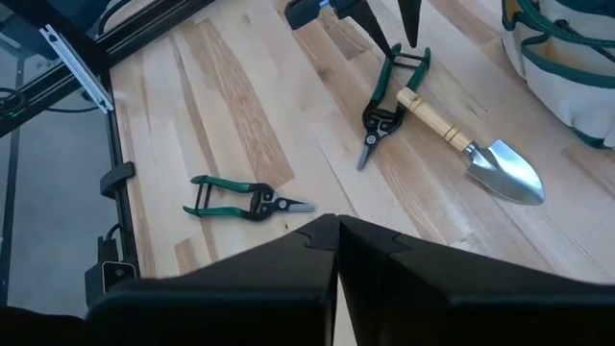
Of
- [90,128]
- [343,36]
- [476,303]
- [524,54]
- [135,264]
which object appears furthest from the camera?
[90,128]

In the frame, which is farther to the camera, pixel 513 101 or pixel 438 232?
pixel 513 101

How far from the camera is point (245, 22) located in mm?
515

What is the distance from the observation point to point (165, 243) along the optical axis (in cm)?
39.6

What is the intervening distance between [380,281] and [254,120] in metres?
0.385

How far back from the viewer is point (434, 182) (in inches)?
12.71

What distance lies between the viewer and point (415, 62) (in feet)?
1.259

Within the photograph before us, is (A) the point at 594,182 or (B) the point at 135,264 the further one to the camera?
(B) the point at 135,264

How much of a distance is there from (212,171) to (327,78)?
0.197 meters

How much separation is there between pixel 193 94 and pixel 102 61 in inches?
9.16

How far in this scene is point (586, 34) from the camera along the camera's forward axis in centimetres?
22.0

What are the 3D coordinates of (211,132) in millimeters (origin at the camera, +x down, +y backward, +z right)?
(-60, -445, -136)

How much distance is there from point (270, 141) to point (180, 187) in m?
0.140

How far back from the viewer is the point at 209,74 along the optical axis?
493mm

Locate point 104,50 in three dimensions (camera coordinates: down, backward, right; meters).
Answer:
(-0.230, -0.574, -0.377)

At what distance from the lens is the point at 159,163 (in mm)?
452

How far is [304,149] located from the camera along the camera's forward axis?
15.22 inches

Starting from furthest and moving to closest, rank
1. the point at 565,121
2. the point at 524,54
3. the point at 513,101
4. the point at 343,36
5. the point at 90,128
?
the point at 90,128 > the point at 343,36 > the point at 513,101 > the point at 565,121 > the point at 524,54

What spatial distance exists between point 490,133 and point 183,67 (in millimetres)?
464

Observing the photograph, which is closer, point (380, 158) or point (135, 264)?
point (380, 158)

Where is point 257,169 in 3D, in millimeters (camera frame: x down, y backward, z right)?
(-6, -396, -64)

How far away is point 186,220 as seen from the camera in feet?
1.310

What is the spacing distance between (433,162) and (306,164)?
14.4 centimetres
